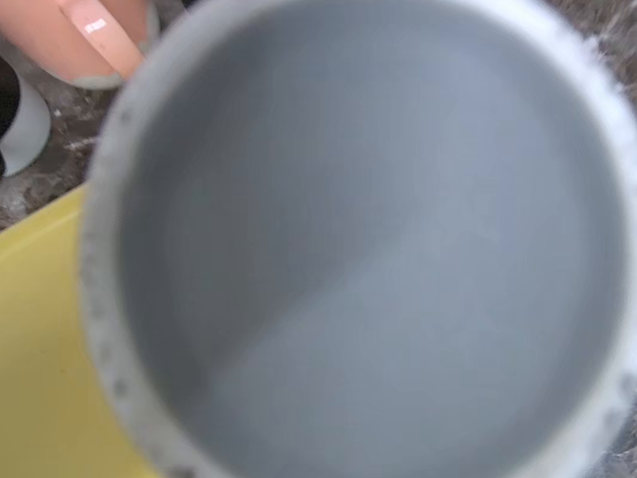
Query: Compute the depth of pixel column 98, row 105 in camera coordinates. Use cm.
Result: around 30.6 centimeters
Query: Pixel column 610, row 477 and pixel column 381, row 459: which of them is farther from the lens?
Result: pixel column 610, row 477
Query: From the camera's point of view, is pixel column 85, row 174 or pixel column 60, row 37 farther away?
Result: pixel column 85, row 174
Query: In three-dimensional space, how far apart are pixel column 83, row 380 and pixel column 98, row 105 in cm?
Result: around 17.8 centimeters
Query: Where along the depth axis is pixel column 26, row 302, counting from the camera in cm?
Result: around 27.4 centimeters
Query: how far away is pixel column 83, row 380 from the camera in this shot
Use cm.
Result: around 25.9 centimeters
